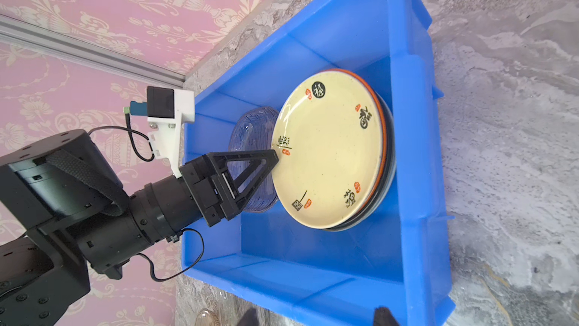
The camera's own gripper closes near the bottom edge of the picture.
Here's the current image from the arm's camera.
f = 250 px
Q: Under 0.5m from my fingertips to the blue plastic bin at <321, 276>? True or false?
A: True.
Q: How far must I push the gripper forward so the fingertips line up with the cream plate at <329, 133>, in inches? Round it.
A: 8in.
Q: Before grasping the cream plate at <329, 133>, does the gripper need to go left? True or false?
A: False.
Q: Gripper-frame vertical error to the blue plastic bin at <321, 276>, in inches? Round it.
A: Down: 5in.
